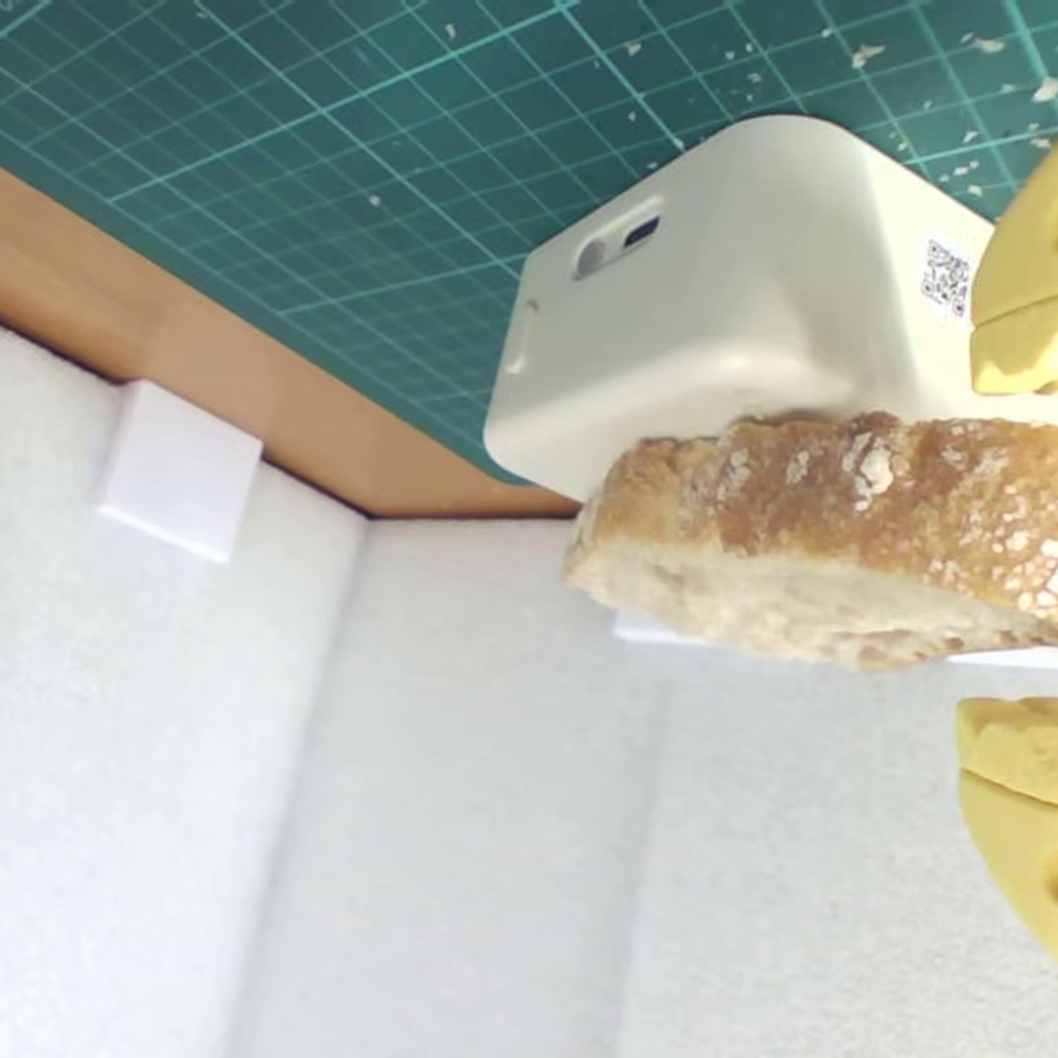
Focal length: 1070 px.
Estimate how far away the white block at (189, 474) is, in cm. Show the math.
Real span ≈ 7.8 cm
Edges: (111, 441), (246, 499)
Apparent span = √((246 − 111)² + (499 − 441)²) = 147 px
Depth = focal length × real span ÷ apparent span = 1070 × 7.8 ÷ 147 = 56.8 cm
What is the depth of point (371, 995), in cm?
52.0
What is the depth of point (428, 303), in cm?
36.5
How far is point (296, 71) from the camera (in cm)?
26.8
